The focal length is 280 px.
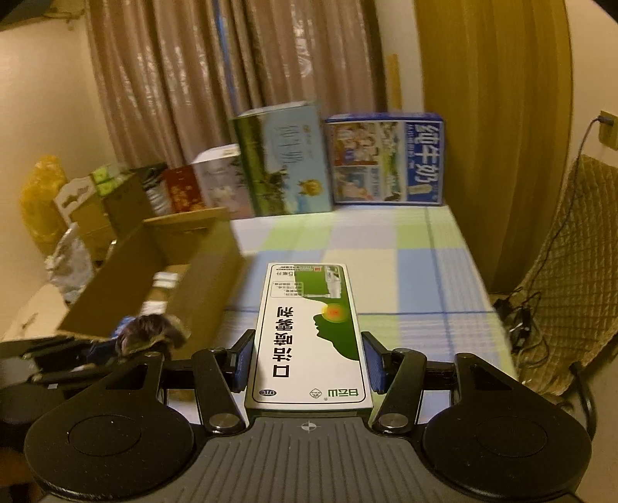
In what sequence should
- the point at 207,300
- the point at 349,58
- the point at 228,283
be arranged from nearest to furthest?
the point at 207,300
the point at 228,283
the point at 349,58

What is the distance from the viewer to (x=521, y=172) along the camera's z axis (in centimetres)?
65.4

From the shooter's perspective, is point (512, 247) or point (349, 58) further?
point (349, 58)

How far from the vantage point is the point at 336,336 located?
0.121 meters

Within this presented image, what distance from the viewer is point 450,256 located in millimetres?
516

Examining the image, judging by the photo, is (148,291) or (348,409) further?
(148,291)

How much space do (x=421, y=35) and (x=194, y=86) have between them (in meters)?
1.355

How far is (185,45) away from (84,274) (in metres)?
1.354

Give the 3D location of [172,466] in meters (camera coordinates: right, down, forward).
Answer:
(-0.025, 0.037, 0.040)

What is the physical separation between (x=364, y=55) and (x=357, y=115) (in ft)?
2.914

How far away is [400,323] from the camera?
16.45 inches

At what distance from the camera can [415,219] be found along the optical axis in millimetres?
639

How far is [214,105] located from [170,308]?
1.487 meters

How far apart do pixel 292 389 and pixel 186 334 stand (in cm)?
14.1

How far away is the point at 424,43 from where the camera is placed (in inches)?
19.90

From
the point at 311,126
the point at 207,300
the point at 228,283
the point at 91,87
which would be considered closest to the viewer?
the point at 207,300

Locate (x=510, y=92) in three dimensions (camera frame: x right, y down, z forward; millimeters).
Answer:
(539, -467, 523)

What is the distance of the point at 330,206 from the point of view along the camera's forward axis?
710 millimetres

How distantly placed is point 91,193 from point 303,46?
56.23 inches

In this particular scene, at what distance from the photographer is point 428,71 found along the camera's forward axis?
550 mm

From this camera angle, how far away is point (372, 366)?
10.6 cm

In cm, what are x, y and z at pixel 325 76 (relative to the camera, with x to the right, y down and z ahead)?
(9.0, -98.7, 126.0)

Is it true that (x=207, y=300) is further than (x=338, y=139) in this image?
No
